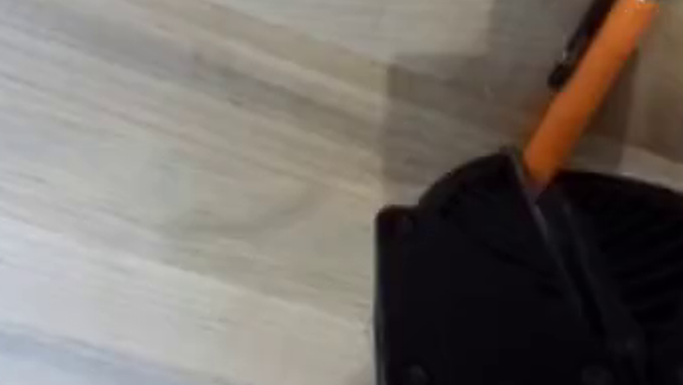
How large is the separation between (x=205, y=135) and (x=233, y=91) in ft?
0.055

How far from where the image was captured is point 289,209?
0.218 m

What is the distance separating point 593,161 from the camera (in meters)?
0.201

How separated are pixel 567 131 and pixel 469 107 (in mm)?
27

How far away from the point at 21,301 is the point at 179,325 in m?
0.053

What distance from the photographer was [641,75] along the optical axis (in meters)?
0.186

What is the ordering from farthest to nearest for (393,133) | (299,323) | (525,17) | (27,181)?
1. (299,323)
2. (27,181)
3. (393,133)
4. (525,17)

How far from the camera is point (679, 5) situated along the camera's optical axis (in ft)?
0.574

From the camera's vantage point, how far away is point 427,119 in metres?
0.198

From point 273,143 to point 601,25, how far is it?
0.093 metres

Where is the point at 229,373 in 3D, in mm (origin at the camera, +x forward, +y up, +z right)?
(258, -62, -38)

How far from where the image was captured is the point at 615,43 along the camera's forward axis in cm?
17.0

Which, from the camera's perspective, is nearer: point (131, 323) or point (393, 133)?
point (393, 133)

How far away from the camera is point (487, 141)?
0.656 feet

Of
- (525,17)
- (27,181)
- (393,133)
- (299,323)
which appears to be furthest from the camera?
(299,323)

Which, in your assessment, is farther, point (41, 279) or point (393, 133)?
point (41, 279)

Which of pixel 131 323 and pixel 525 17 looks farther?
pixel 131 323

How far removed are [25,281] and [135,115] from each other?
0.253 feet

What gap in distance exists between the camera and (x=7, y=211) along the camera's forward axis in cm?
22.8

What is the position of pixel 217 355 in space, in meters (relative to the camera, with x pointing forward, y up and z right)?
(0.253, -0.055, -0.042)

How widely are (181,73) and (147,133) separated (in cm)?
2.2

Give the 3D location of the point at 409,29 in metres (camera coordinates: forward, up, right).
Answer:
(0.185, 0.042, 0.018)

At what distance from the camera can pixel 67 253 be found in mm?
235
